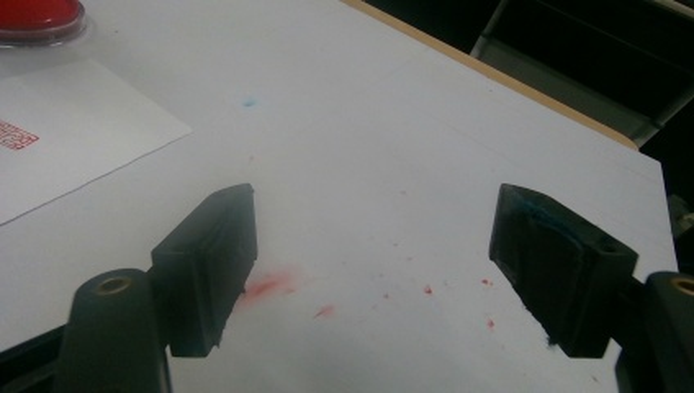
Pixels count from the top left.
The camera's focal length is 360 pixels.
### From the camera's point of view, is point (138, 234) or point (285, 90) farther away?
A) point (285, 90)
B) point (138, 234)
A

### Less than 26 cm from the camera: is that where point (100, 161) is?
A) No
B) Yes
B

### What's the z-distance of point (460, 36) from the camera?
A) 166.0 cm
B) 267.0 cm
C) 64.2 cm
D) 103.2 cm
A

### Which is the more distant of point (388, 303) and point (513, 207)?
A) point (388, 303)
B) point (513, 207)
A

### How far off is point (446, 172) from whoever took this picture?
A) 54.6 cm
B) 111.6 cm
C) 26.7 cm
C

### What distance separates point (513, 207) from point (460, 36)?
A) 181.0 cm
B) 18.9 cm
C) 85.3 cm
D) 40.2 cm
A

